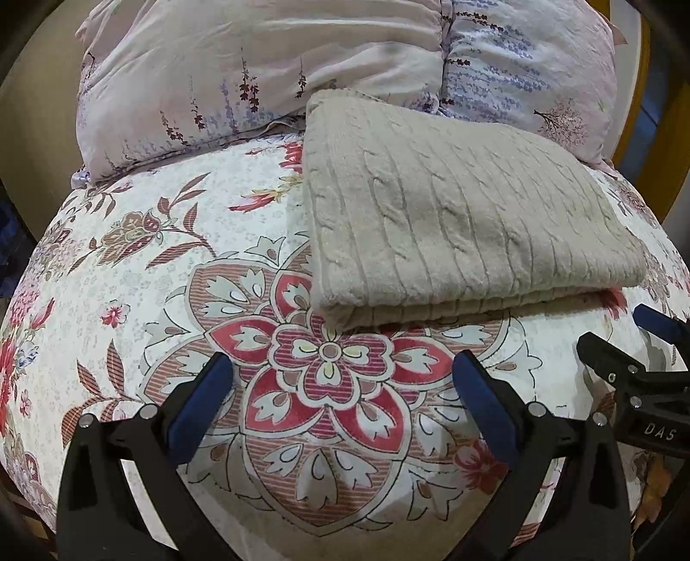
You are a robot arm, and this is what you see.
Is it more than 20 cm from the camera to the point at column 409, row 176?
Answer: no
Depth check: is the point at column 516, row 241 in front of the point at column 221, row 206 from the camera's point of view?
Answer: yes
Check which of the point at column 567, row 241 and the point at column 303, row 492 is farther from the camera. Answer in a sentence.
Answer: The point at column 567, row 241, it's more distant.
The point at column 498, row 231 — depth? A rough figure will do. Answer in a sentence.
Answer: The point at column 498, row 231 sits about 11 cm away.
